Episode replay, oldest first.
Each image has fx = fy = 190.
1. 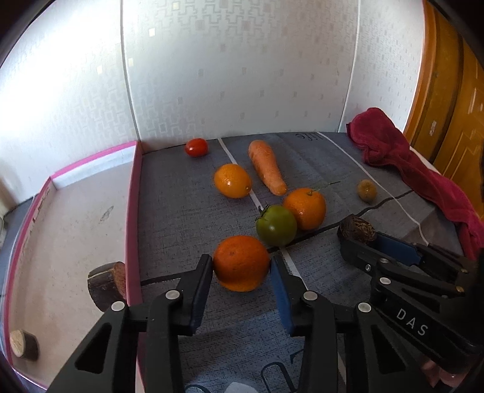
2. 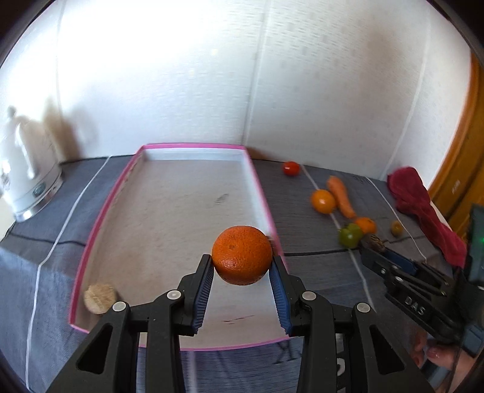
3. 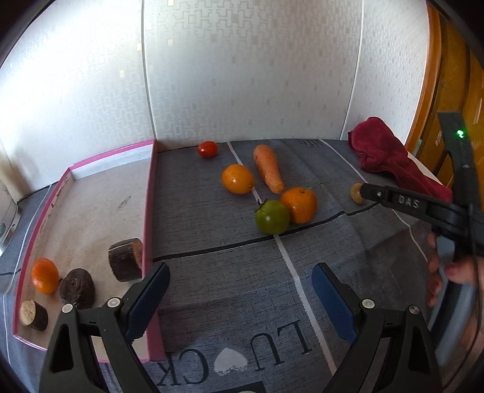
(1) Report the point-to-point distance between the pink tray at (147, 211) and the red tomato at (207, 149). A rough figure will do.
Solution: Roughly 14 cm.
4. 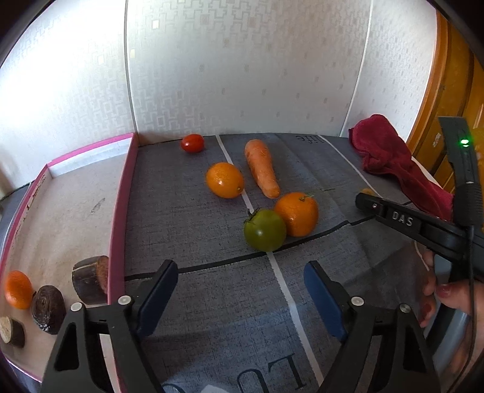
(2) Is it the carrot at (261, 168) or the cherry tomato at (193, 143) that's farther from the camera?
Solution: The cherry tomato is the more distant one.
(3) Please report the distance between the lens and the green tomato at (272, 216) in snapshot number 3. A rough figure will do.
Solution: About 16 cm from the camera.
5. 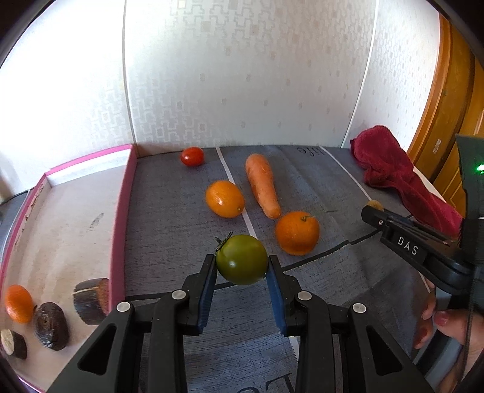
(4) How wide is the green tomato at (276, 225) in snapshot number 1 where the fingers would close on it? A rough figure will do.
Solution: About 3 cm.
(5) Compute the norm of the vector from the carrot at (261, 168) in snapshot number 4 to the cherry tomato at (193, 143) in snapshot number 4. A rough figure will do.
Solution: It's about 10 cm.
